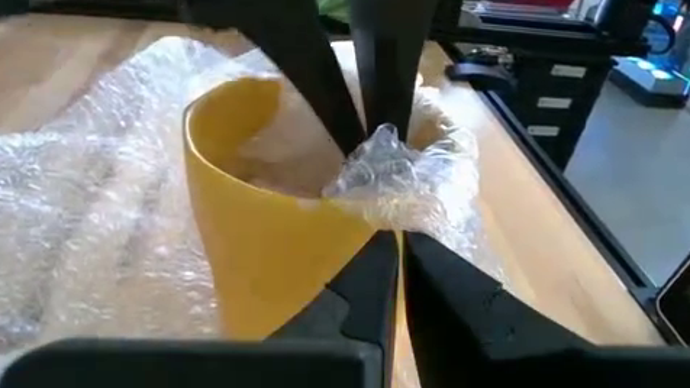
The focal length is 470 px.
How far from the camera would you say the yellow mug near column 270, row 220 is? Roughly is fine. 12 centimetres
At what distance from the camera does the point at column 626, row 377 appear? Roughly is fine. 3 centimetres
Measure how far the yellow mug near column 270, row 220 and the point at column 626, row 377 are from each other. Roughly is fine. 10 centimetres
